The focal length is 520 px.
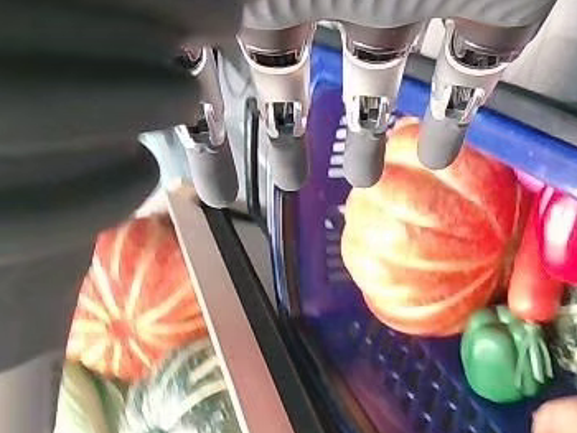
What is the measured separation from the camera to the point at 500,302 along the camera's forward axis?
1.511 ft

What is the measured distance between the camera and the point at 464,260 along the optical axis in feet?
1.417

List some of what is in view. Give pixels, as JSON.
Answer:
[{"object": "orange pumpkin", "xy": [427, 239]}]

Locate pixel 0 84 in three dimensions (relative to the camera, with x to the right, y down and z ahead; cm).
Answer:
(-2.7, -1.2, 5.4)

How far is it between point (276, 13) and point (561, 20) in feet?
2.158

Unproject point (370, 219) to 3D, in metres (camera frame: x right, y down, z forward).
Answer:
(0.070, 0.004, 0.446)

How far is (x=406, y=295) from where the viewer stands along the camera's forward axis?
440 mm

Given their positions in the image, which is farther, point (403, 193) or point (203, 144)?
point (403, 193)

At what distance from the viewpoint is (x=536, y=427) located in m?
0.398

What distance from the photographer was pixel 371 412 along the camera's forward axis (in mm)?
437

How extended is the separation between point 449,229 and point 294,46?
12.58 inches

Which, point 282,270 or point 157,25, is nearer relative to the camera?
point 157,25

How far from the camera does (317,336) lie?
53.1cm

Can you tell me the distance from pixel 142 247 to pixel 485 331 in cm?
38.8

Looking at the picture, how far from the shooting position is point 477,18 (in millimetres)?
106

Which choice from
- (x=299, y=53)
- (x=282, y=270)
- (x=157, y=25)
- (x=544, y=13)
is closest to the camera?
(x=157, y=25)

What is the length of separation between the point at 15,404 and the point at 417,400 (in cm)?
44.0

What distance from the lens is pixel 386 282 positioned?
0.441 m
